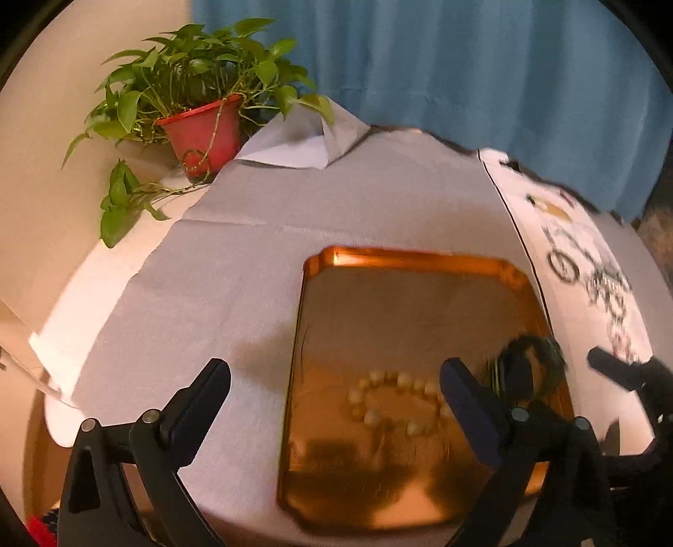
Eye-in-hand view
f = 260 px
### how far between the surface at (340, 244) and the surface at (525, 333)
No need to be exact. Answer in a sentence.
A string stretched from the surface at (340, 244) to the surface at (525, 333) would measure 226 millimeters.

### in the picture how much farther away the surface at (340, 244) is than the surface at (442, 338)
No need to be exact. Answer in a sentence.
The depth of the surface at (340, 244) exceeds that of the surface at (442, 338) by 75 millimeters.

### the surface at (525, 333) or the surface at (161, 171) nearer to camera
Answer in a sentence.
Depth-wise, of the surface at (525, 333) and the surface at (161, 171), the nearer is the surface at (525, 333).

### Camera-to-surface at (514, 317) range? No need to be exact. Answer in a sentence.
The surface at (514, 317) sits 224 millimeters from the camera.

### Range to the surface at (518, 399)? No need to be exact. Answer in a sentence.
The depth of the surface at (518, 399) is 156 millimeters.

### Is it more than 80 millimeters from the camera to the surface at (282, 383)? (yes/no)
Yes

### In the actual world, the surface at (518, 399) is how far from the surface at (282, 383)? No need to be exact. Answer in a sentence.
As the crow flies, the surface at (518, 399) to the surface at (282, 383) is 193 millimeters.

